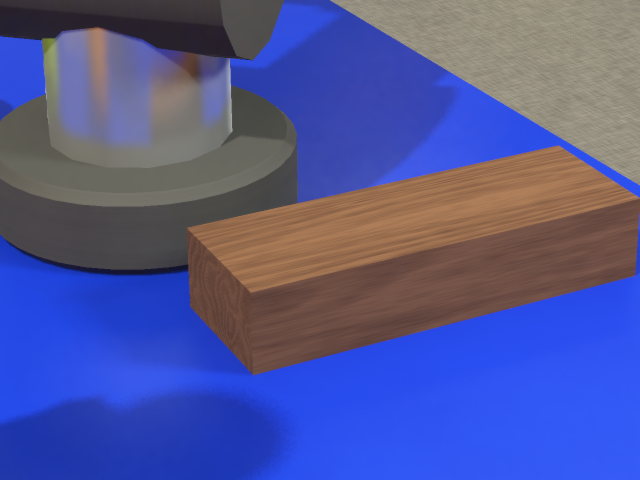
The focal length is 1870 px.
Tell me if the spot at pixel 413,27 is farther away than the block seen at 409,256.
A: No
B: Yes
B
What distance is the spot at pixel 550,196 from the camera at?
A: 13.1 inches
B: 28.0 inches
B
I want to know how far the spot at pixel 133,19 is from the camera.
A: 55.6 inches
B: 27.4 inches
B
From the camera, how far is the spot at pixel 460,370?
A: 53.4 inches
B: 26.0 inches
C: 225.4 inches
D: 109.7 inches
B
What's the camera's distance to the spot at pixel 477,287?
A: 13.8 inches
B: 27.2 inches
B
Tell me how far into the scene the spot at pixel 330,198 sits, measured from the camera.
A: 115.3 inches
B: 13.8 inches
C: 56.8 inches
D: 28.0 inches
D
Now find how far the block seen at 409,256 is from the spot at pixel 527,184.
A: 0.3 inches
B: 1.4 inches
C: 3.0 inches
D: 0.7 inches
C
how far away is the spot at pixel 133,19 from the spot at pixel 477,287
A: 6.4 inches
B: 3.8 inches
A
